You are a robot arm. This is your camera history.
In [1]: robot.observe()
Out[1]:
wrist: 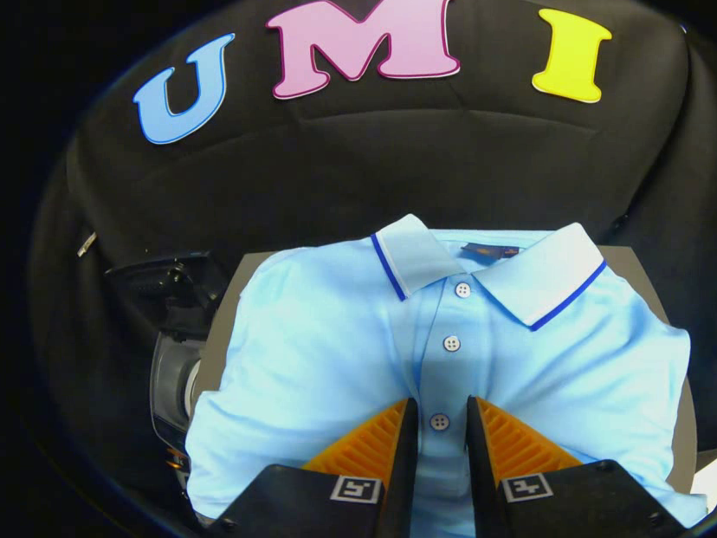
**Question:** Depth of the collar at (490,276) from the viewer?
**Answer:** Approx. 15.9 centimeters.

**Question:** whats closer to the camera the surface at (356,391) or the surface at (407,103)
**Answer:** The surface at (356,391).

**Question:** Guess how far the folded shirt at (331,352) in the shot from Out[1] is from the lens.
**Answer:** Approx. 16.5 centimeters.

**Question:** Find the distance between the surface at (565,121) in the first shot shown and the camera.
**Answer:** Approx. 39.0 centimeters.

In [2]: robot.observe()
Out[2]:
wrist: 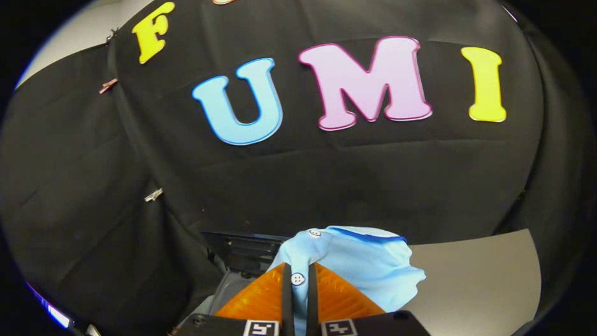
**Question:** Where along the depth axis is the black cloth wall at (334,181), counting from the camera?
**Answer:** Approx. 73.4 centimeters.

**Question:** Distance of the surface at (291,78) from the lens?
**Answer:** Approx. 56.7 centimeters.

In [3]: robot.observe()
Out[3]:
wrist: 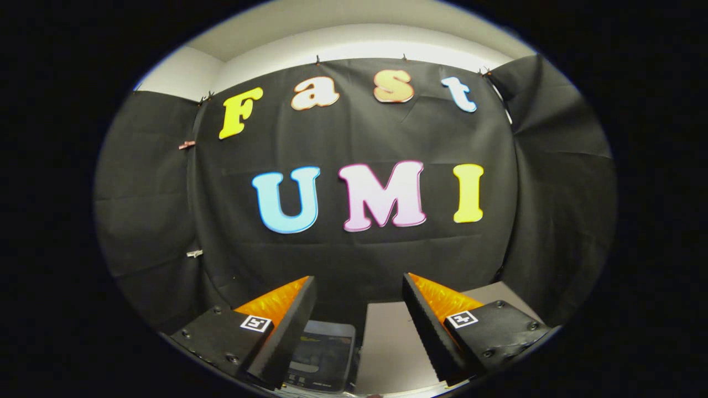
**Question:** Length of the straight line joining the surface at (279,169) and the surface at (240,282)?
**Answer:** Approx. 72.6 centimeters.

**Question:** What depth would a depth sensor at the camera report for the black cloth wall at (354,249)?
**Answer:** Approx. 66.5 centimeters.

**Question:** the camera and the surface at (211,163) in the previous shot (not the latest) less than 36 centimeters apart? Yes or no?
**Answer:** No.

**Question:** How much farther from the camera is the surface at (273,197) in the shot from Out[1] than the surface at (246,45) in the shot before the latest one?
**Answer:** 16.8 centimeters.

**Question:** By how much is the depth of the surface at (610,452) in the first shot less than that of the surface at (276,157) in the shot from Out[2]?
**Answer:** 67.1 centimeters.

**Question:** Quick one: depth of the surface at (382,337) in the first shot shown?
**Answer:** Approx. 16.6 centimeters.

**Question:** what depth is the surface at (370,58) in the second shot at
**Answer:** Approx. 47.7 centimeters.

